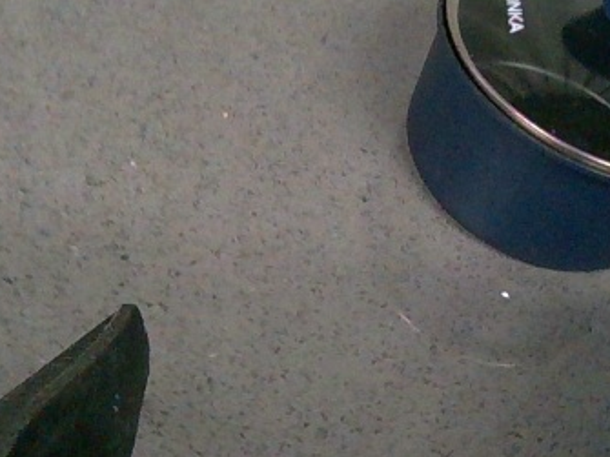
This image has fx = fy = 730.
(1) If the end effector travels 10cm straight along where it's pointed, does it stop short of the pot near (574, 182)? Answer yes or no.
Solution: yes
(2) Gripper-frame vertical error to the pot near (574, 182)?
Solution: down 8.6cm
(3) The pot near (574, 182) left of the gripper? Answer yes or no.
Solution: no
